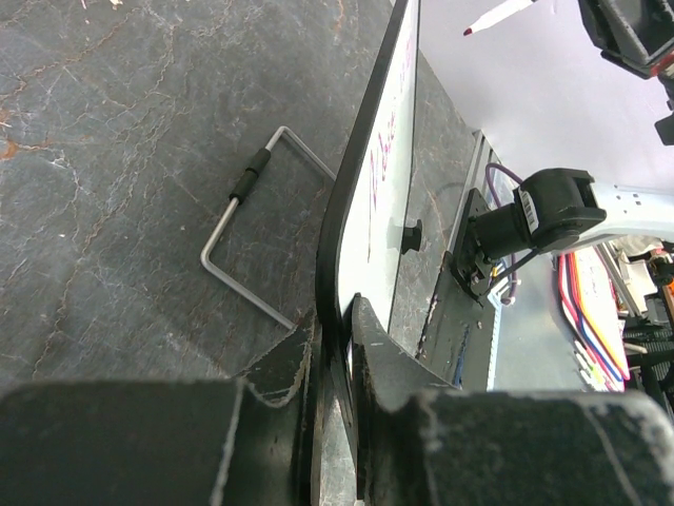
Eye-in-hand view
nearer the camera? point (x=476, y=15) or point (x=326, y=474)
Reply in plain English.
Answer:
Should be point (x=326, y=474).
Depth reading at point (x=104, y=431)? Reply in plain English.
Answer:
That's 3.2 centimetres.
Checking: how far is point (x=52, y=73) from my camera right now? Reply in plain English.
Answer:
Estimated at 21.6 centimetres.
